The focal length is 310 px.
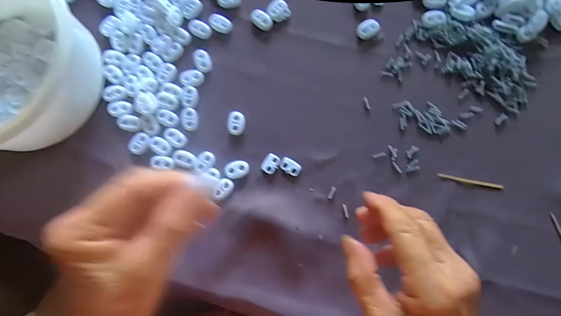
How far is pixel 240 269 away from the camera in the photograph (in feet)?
0.94

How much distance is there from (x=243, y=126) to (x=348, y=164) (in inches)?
4.28

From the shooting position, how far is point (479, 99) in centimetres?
29.7

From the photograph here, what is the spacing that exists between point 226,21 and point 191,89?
0.08 m

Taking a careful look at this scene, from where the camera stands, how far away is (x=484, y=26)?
30.2 centimetres

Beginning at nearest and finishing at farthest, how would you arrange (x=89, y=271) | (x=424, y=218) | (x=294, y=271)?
1. (x=89, y=271)
2. (x=424, y=218)
3. (x=294, y=271)

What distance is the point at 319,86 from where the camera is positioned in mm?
309

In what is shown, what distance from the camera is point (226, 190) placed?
29.0cm

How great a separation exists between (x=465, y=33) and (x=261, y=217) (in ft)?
0.88

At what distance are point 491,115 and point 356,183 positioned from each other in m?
0.14

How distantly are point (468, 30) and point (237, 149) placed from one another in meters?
0.26

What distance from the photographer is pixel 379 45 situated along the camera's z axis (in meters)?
0.31

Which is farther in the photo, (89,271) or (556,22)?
(556,22)

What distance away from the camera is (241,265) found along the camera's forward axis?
28.6 centimetres

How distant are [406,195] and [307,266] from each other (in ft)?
0.37

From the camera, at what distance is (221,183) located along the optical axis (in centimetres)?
28.7

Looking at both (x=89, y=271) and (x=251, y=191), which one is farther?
(x=251, y=191)

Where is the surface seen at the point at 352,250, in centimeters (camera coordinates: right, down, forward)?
(5.0, 6.4, 21.1)

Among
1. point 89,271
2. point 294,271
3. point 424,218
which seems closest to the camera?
point 89,271

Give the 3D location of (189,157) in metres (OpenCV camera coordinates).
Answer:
(-0.089, -0.001, 0.298)

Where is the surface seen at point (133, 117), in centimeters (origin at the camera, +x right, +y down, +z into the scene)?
(-14.5, -4.0, 30.0)

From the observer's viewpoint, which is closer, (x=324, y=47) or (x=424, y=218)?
(x=424, y=218)

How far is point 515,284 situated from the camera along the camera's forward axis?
0.910 feet
